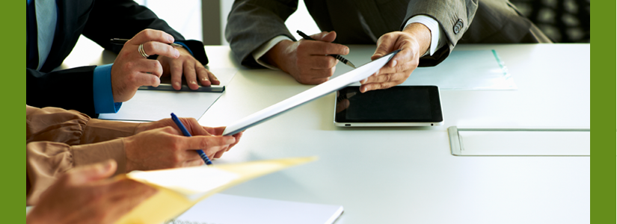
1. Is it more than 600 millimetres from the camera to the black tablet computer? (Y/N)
Y
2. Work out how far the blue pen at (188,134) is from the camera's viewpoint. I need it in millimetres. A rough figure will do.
1048
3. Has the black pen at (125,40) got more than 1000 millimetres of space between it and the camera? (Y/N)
Y
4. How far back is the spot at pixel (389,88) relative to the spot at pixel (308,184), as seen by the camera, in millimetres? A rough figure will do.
318
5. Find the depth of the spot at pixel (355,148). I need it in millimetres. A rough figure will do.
1146
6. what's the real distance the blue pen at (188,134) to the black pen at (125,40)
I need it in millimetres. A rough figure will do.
406
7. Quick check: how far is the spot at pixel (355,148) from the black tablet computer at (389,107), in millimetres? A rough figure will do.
170
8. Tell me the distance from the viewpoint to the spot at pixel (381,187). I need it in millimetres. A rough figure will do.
1022
